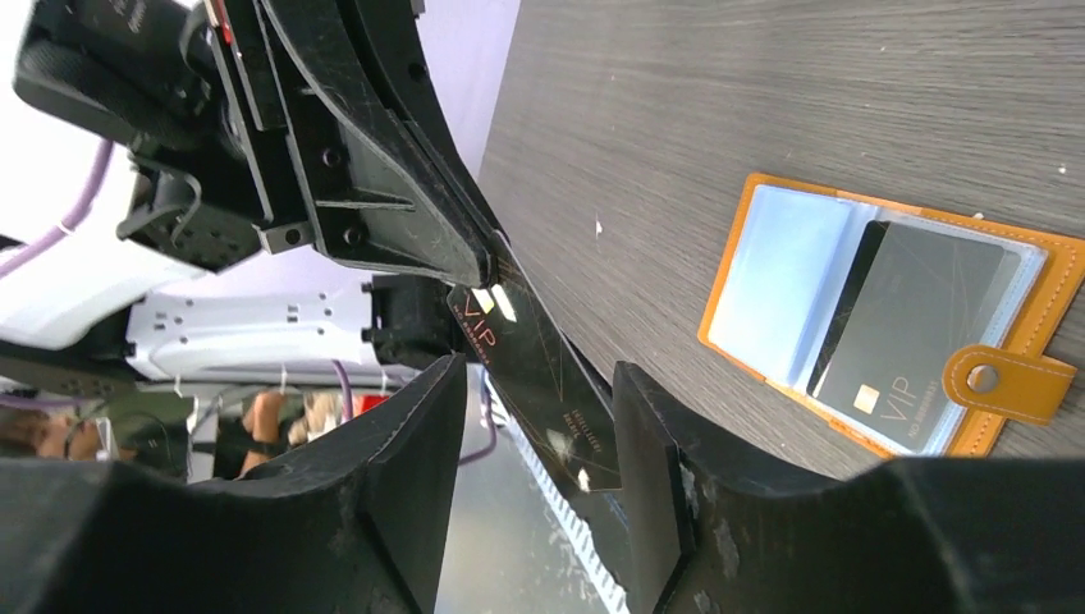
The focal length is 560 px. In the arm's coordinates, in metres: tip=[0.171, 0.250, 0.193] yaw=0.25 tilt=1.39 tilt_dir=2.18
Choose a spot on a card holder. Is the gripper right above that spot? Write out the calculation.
Card holder: pixel (891, 303)
Spot straight below the gripper: (905, 407)
Error right in the image ~ 0.003 m
Error up in the image ~ 0.044 m
Image right, in the arm's axes = (cos(yaw), sin(yaw)) = (cos(0.25), sin(0.25)) = (0.969, 0.247)
Image up, in the arm's axes = (-sin(yaw), cos(yaw)) = (-0.247, 0.969)
Move = error right * image right + error up * image up = 0.003 * (0.969, 0.247) + 0.044 * (-0.247, 0.969) = (-0.008, 0.043) m
Goal = tip + move = (0.171, 0.250) + (-0.008, 0.043) = (0.163, 0.293) m
Length of the move = sqrt((-0.008)**2 + 0.043**2) = 0.044 m
Lined up (within 0.02 m)? 0.044 >= 0.02, so no
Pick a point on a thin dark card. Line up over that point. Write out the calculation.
Thin dark card: pixel (552, 397)
Spot straight below the gripper: (905, 407)
Error right in the image ~ -0.018 m
Error up in the image ~ -0.004 m
Image right, in the arm's axes = (cos(yaw), sin(yaw)) = (cos(0.25), sin(0.25)) = (0.969, 0.247)
Image up, in the arm's axes = (-sin(yaw), cos(yaw)) = (-0.247, 0.969)
Move = error right * image right + error up * image up = -0.018 * (0.969, 0.247) + (-0.004) * (-0.247, 0.969) = (-0.016, -0.008) m
Goal = tip + move = (0.171, 0.250) + (-0.016, -0.008) = (0.155, 0.242) m
Length of the move = sqrt((-0.016)**2 + (-0.008)**2) = 0.018 m
Lined up before moving (within 0.02 m)? 0.018 < 0.02, so yes
